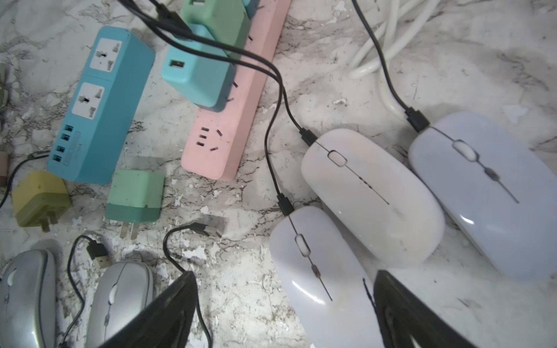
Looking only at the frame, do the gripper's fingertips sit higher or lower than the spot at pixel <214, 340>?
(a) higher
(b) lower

(a)

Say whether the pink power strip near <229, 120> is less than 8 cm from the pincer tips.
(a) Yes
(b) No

(b)

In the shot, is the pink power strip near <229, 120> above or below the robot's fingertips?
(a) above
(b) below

(a)

